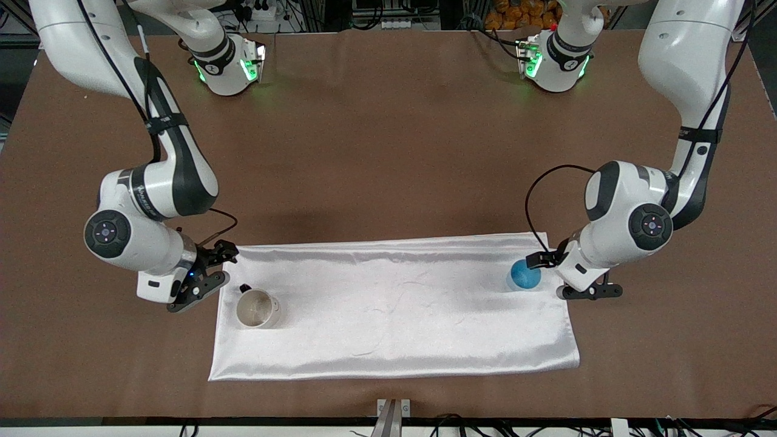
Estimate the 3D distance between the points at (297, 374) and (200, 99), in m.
0.907
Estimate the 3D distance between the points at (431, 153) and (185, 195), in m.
0.734
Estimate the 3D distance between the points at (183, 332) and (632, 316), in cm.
115.1
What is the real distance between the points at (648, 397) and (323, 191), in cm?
97.5
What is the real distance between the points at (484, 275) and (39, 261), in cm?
122.2
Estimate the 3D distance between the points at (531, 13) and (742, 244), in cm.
159.3
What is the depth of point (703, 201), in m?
0.633
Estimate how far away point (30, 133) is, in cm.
125.0
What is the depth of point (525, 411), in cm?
94.8
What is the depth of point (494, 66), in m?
1.293
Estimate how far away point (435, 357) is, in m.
0.987
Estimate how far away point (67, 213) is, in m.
1.150
